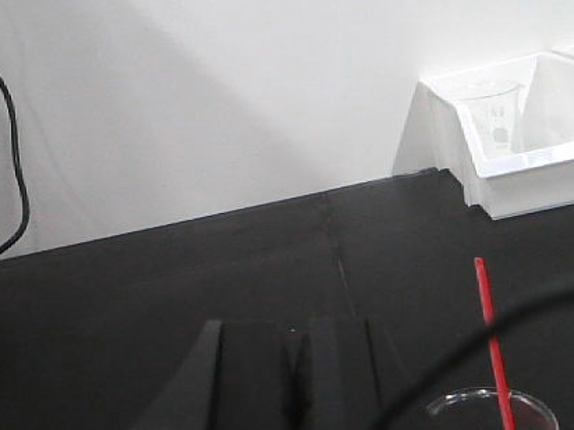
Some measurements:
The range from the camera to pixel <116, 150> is 84.6 cm.
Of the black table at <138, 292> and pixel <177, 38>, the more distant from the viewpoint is pixel <177, 38>.
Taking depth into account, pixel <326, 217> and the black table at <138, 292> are 22.2 cm apart.
